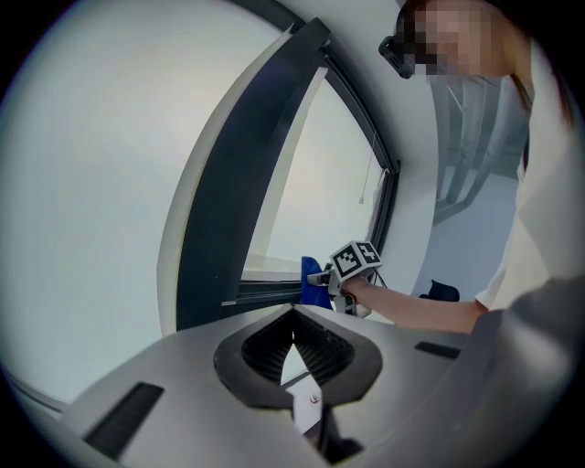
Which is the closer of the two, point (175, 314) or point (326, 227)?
point (175, 314)
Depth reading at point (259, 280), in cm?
32.5
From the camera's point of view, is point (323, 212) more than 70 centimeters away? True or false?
false
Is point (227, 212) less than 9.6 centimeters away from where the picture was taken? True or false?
false
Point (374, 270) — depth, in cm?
25.4
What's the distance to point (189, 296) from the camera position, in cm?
17.3
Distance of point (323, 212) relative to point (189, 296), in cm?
45.6
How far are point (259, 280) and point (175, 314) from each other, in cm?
19.4
